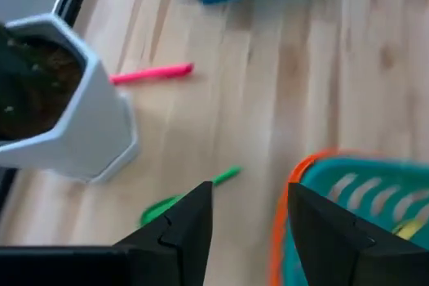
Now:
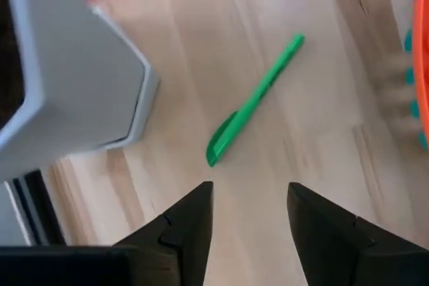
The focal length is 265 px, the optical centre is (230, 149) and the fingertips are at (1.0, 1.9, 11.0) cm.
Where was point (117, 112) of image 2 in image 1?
[98, 159]
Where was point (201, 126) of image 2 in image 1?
[149, 194]
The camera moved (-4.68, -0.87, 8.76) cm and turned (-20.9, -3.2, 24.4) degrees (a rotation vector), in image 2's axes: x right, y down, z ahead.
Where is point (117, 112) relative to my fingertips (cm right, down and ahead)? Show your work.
Same point in image 1: (98, 159)
Lens distortion: small
With the camera's turn undone = (98, 159) rotated by (20.9, 3.2, -24.4) degrees = (109, 115)
Disparity in x = 109 - 117 = -8 px, too small to triangulate
Estimated depth: about 19.5 cm
Right of the camera = (x - centre x) * depth / focal length = (117 - 230) * 19.5 / 265 = -8.3 cm
Down from the camera = (y - centre y) * depth / focal length = (112 - 149) * 19.5 / 265 = -2.7 cm
Offset = (right, down, depth) - fingertips = (-8.3, -2.7, 19.5) - (1.0, 1.9, 11.0) = (-9.3, -4.6, 8.5) cm
Between the fingers? no
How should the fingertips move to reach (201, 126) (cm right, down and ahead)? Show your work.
Same point in image 1: (149, 194)
Lens distortion: small
With the camera's turn undone = (149, 194) rotated by (20.9, 3.2, -24.4) degrees = (171, 125)
Disparity in x = 171 - 201 = -30 px
Pixels from centre = 171 - 230 = -59 px
Depth = (focal length * move right - pixels from centre * move ahead) / disparity = (265 * (-4.68) - (-59) * 8.76) / (-30) = (-1240.2 - (-516.84)) / (-30) = -723.36 / (-30) = 24.1 cm
Right of the camera = (x - centre x) * depth / focal length = (201 - 230) * 24.1 / 265 = -2.6 cm
Down from the camera = (y - centre y) * depth / focal length = (126 - 149) * 24.1 / 265 = -2.1 cm
Offset = (right, down, depth) - fingertips = (-2.6, -2.1, 24.1) - (1.0, 1.9, 11.0) = (-3.6, -4.0, 13.1) cm
Between the fingers? no
